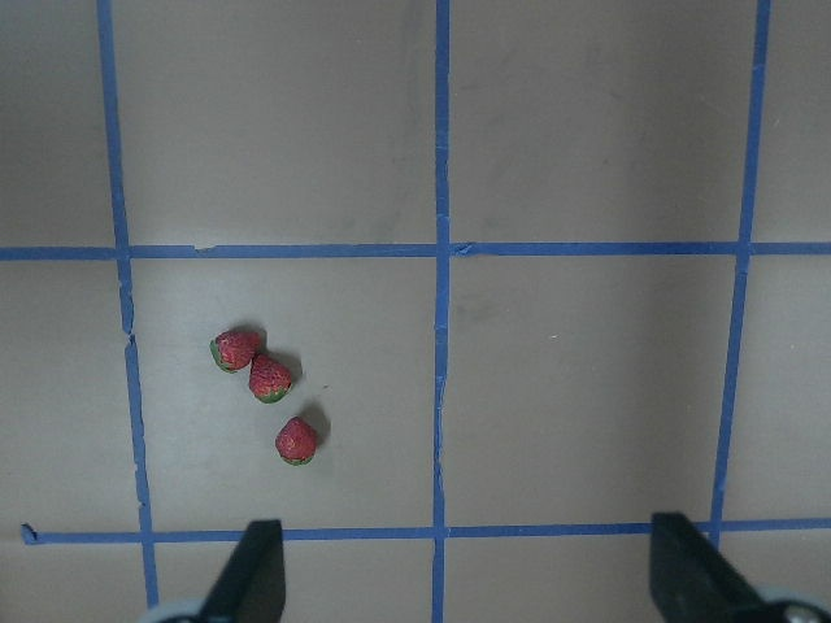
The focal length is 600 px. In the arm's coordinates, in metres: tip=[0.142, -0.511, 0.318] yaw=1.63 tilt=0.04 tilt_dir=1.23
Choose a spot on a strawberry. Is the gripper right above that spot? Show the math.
Strawberry: at (295, 441)
Going straight down, the gripper lands at: (422, 338)
Offset right in the image ≈ -0.099 m
Offset up in the image ≈ -0.072 m
Image right, in the arm's axes = (cos(yaw), sin(yaw)) = (cos(1.63), sin(1.63)) = (-0.059, 0.998)
Image up, in the arm's axes = (-sin(yaw), cos(yaw)) = (-0.998, -0.059)
Move = offset right × image right + offset up × image up = -0.099 × (-0.059, 0.998) + (-0.072) × (-0.998, -0.059) = (0.078, -0.095) m
Goal = tip + move = (0.142, -0.511) + (0.078, -0.095) = (0.220, -0.606) m
Length of the move = √(0.078² + (-0.095)²) = 0.123 m
Lined up (within 0.02 m)? 0.123 ≥ 0.02, so no
